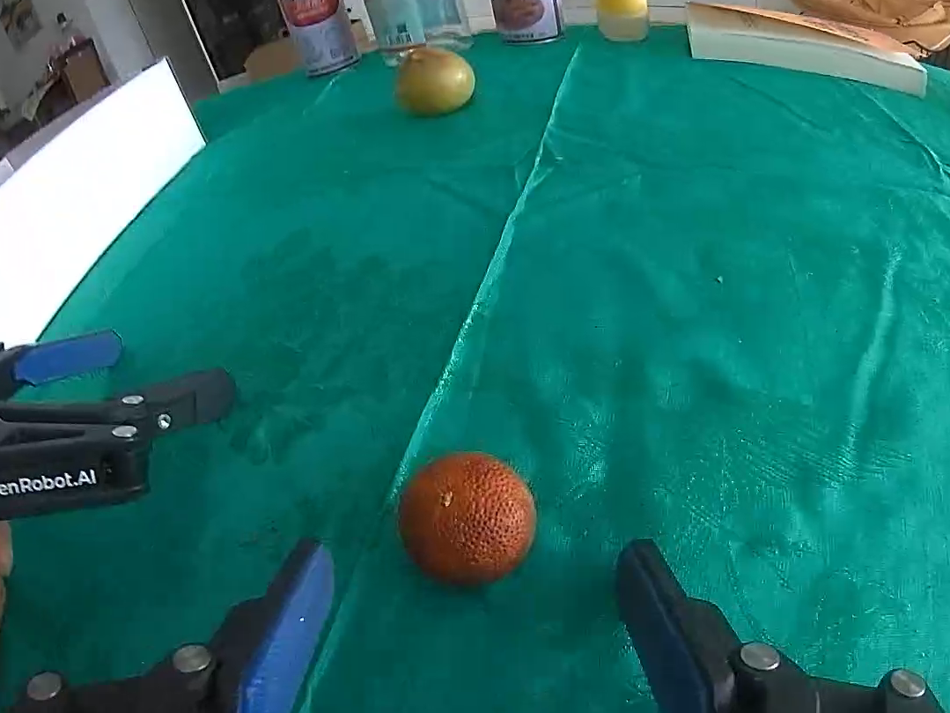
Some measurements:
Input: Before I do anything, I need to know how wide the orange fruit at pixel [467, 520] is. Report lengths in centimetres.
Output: 3.1 centimetres
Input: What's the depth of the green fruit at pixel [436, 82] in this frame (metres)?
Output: 0.293 metres
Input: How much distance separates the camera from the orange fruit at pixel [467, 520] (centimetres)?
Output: 11.4 centimetres
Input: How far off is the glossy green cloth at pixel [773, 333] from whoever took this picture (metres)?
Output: 0.158 metres
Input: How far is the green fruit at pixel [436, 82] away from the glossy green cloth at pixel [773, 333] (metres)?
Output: 0.255 metres
